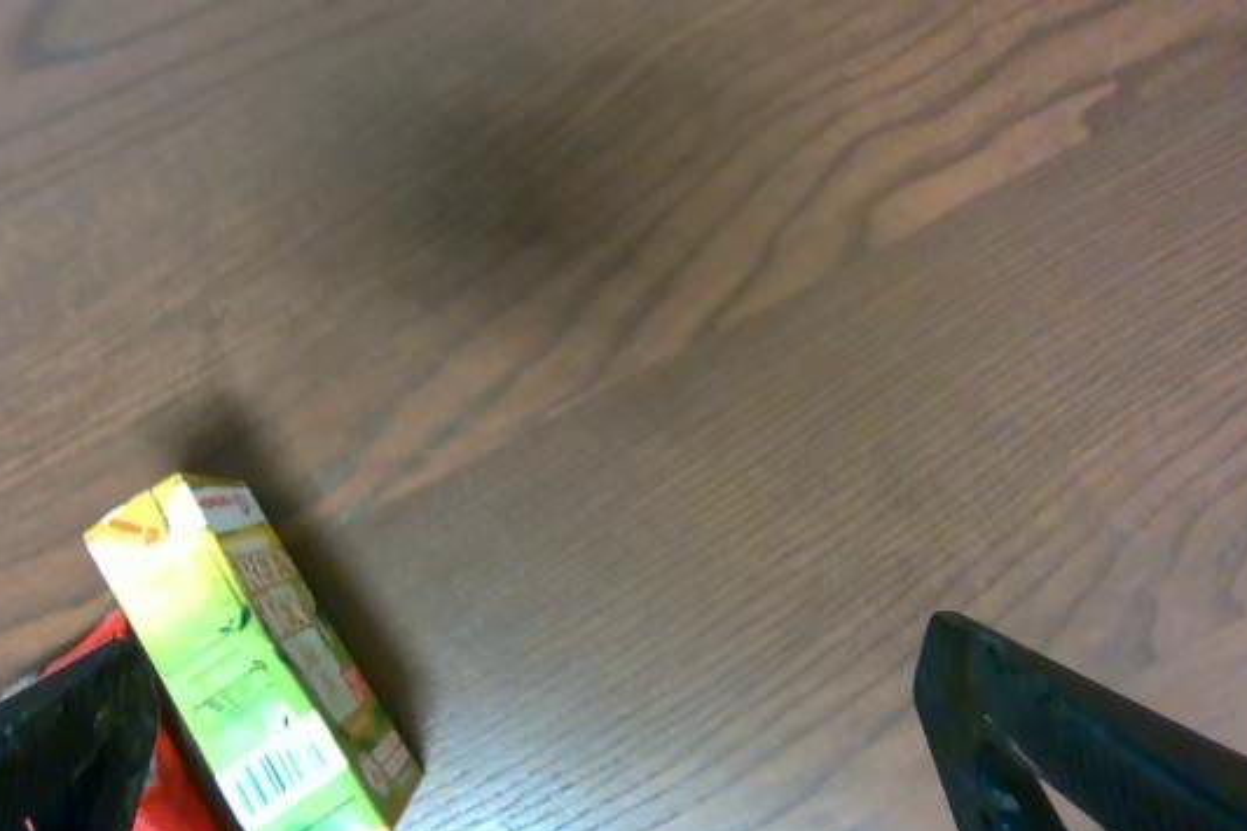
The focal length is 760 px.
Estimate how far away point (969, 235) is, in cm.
29.9
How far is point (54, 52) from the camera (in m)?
0.338
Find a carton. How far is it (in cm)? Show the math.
Pixel: (314, 768)
Edges: (182, 715), (328, 626)
Span in the image = √((328 - 182)² + (715 - 626)²) = 171 px
True span ≈ 5.6 cm
Depth = focal length · true span / span in the image = 760 · 5.6 / 171 = 24.9 cm
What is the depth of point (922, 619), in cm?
27.7
